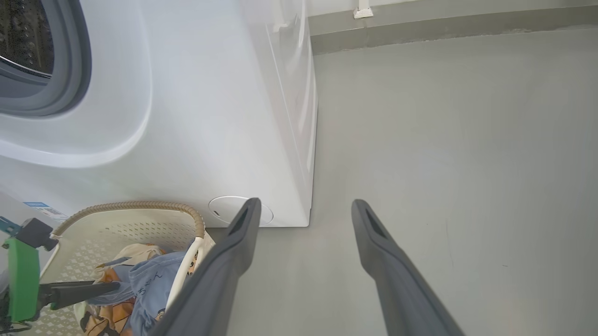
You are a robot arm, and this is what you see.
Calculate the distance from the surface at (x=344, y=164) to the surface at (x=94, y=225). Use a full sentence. In the real scene, the surface at (x=344, y=164) and the surface at (x=94, y=225) are separated by 471 mm, point to point.
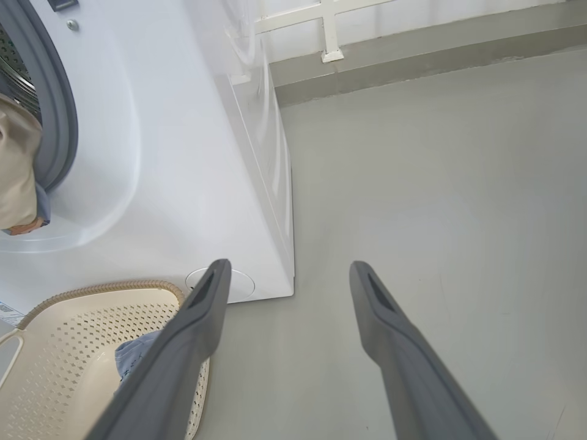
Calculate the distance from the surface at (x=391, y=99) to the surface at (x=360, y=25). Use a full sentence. In the real scene, the surface at (x=391, y=99) and the surface at (x=360, y=25) are separated by 359 mm, point to point.
